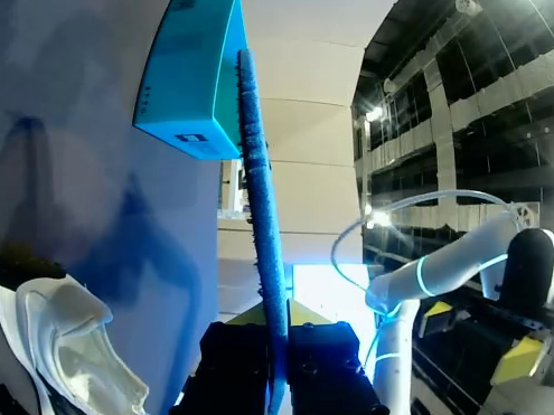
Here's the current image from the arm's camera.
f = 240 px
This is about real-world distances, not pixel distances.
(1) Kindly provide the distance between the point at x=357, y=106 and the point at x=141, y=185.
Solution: 7.11 m
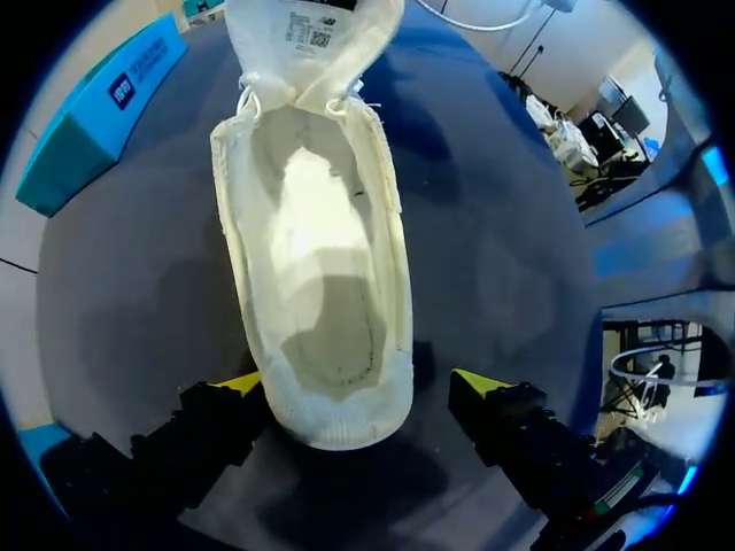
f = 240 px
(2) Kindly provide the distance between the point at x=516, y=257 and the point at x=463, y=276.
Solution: 0.07 m
